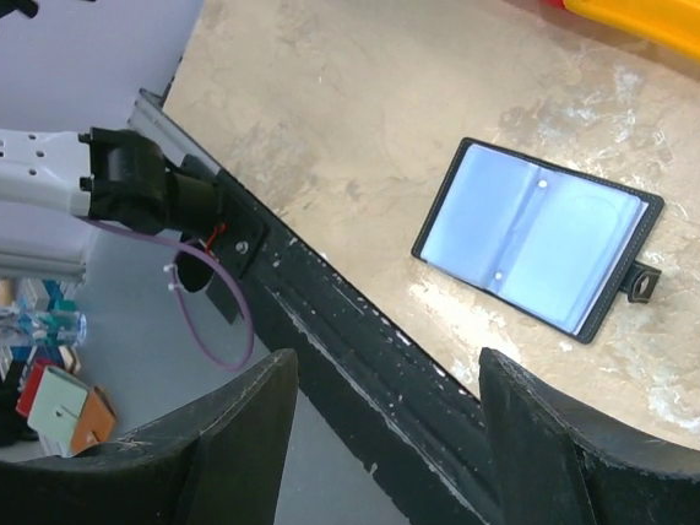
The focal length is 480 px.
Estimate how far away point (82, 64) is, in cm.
64.5
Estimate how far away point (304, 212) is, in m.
0.488
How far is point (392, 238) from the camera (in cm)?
41.9
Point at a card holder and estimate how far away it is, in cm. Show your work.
Position in the image: (544, 236)
Opposite edges: (515, 307), (577, 172)
Size in the image = √((577 - 515)² + (307 - 172)²) = 149 px
Real size ≈ 10.1 cm
Distance from the camera = focal length · real size / size in the image = 480 · 10.1 / 149 = 32.5 cm
